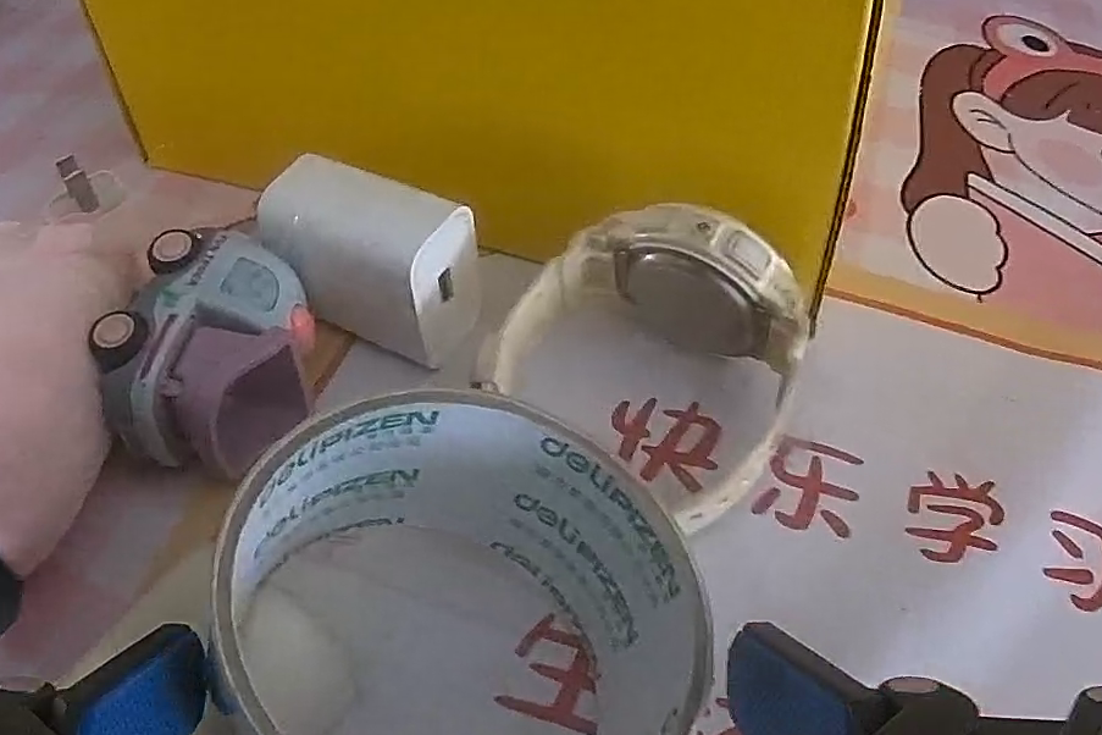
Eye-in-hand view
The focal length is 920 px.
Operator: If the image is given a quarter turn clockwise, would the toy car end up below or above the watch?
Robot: Above
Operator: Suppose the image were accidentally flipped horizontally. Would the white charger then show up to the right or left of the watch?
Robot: Right
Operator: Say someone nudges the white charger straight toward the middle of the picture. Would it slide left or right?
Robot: Right
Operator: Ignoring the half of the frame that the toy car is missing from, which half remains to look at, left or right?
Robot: Left
